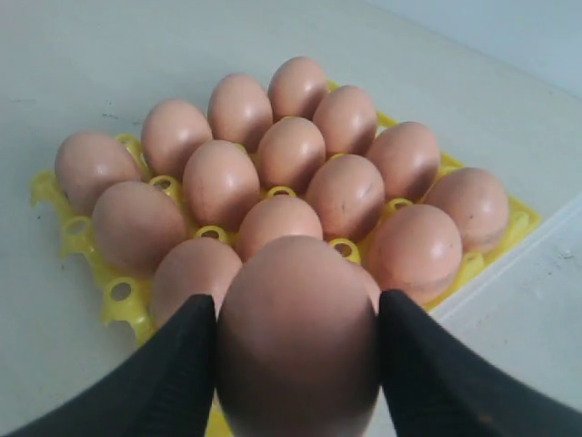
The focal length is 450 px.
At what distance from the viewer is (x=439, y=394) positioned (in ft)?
0.248

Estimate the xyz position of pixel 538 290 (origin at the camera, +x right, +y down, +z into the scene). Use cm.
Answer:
(15.0, 5.4, 27.1)

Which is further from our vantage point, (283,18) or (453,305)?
(283,18)

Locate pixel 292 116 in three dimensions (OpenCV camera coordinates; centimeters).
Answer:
(0.2, -5.8, 30.8)

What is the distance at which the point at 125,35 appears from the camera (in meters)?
0.466

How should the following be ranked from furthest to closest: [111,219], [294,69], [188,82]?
[188,82] → [294,69] → [111,219]

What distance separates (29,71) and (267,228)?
0.332 m

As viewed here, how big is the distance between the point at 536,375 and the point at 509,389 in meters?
0.197

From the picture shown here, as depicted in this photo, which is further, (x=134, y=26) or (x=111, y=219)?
(x=134, y=26)

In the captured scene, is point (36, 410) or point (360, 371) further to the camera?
point (36, 410)

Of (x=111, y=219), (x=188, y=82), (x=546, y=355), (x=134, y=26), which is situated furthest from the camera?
(x=134, y=26)

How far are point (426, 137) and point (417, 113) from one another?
0.493 feet

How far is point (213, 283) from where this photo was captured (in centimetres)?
18.5

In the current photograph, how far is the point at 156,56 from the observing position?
0.441 m

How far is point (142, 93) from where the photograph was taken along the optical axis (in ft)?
1.304

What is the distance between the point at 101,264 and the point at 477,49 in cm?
43.6

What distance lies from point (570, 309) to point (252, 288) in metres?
0.241

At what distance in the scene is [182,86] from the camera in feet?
1.341

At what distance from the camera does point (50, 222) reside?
294mm

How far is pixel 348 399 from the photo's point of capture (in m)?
0.095

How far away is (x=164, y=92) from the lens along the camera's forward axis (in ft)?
1.314

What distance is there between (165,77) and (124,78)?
0.037 meters

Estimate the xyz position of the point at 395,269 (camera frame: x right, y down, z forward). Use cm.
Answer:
(4.9, 3.2, 21.0)
